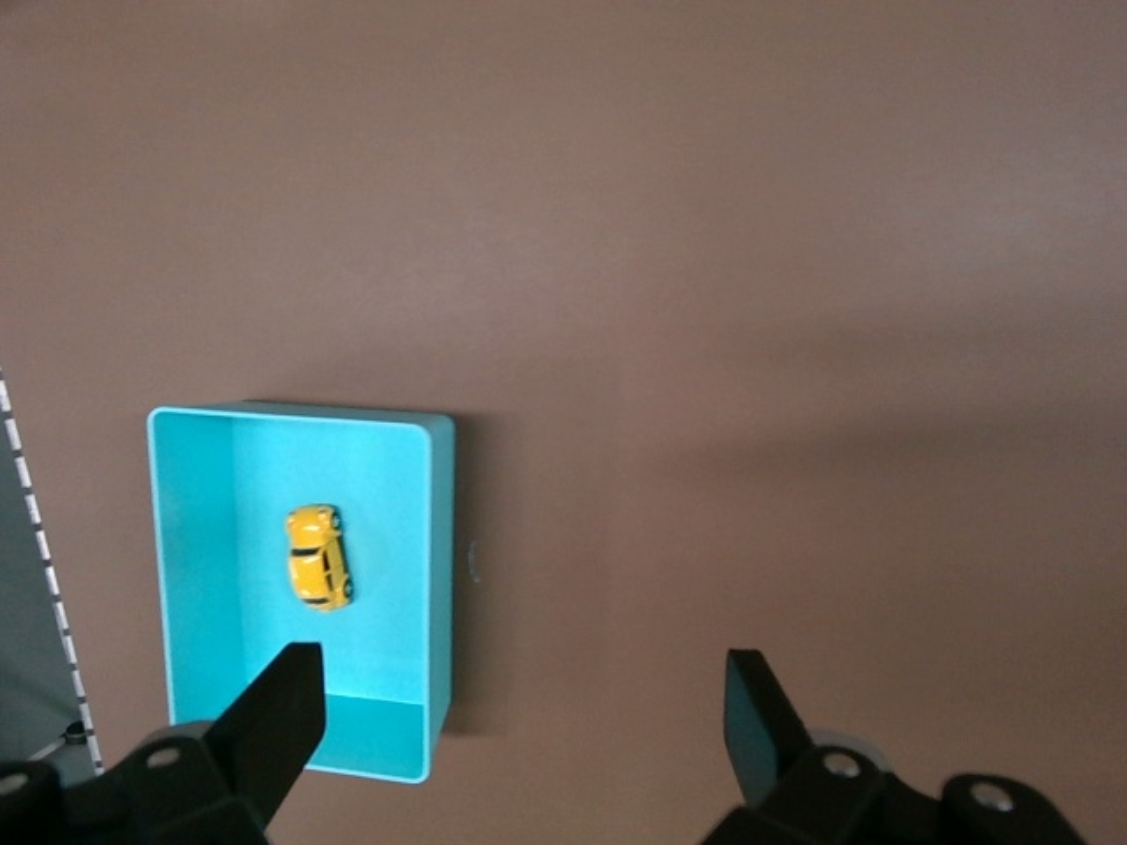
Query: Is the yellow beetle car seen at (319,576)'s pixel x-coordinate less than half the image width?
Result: yes
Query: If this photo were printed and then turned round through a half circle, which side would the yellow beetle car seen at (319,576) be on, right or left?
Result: right
